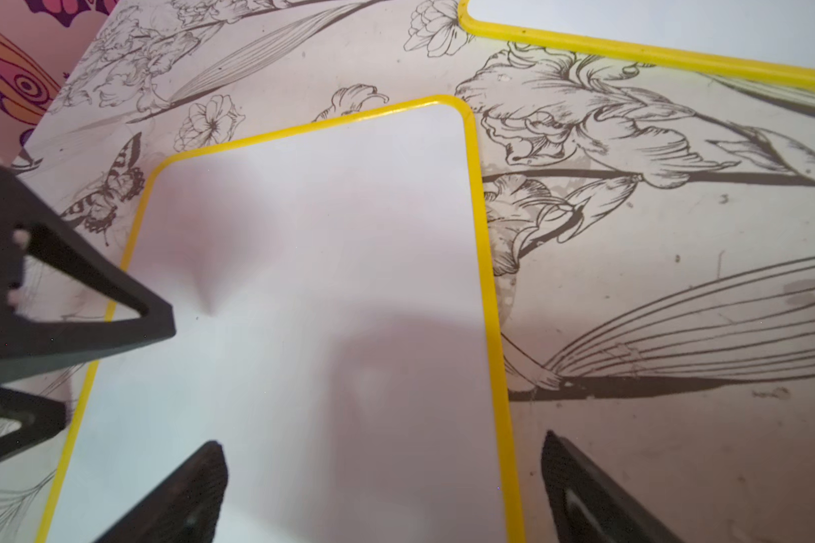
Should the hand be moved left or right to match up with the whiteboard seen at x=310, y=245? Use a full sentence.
To line up with the whiteboard seen at x=310, y=245, the gripper must shift left.

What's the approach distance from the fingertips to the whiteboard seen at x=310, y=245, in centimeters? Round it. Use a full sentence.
The remaining forward travel before the fingers are even with the whiteboard seen at x=310, y=245 is 10 cm.

